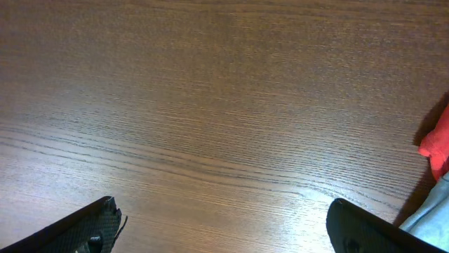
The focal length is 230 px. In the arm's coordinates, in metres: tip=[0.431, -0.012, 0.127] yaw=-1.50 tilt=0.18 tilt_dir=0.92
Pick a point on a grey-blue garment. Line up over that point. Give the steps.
Grey-blue garment: at (426, 224)
Going straight down, the gripper lands at: (242, 120)
Offset right in the picture ~ 0.176 m
Offset up in the picture ~ -0.089 m
Picture right, in the arm's axes = (cos(yaw), sin(yaw)) = (cos(-1.50), sin(-1.50)) = (0.071, -0.997)
Picture up, in the arm's axes = (-sin(yaw), cos(yaw)) = (0.997, 0.071)
Move = offset right * picture right + offset up * picture up = 0.176 * (0.071, -0.997) + (-0.089) * (0.997, 0.071) = (-0.076, -0.182) m
Target = tip + move = (0.431, -0.012) + (-0.076, -0.182) = (0.355, -0.194) m
Distance to move = sqrt((-0.076)**2 + (-0.182)**2) = 0.197 m
Lined up before the move (within 0.02 m)? 0.197 >= 0.02, so no
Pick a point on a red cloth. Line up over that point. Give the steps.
Red cloth: at (433, 147)
Going straight down, the gripper lands at: (242, 120)
Offset right in the picture ~ 0.165 m
Offset up in the picture ~ -0.014 m
Picture right, in the arm's axes = (cos(yaw), sin(yaw)) = (cos(-1.50), sin(-1.50)) = (0.071, -0.997)
Picture up, in the arm's axes = (-sin(yaw), cos(yaw)) = (0.997, 0.071)
Move = offset right * picture right + offset up * picture up = 0.165 * (0.071, -0.997) + (-0.014) * (0.997, 0.071) = (-0.002, -0.165) m
Target = tip + move = (0.431, -0.012) + (-0.002, -0.165) = (0.429, -0.177) m
Distance to move = sqrt((-0.002)**2 + (-0.165)**2) = 0.165 m
Lined up before the move (within 0.02 m)? 0.165 >= 0.02, so no
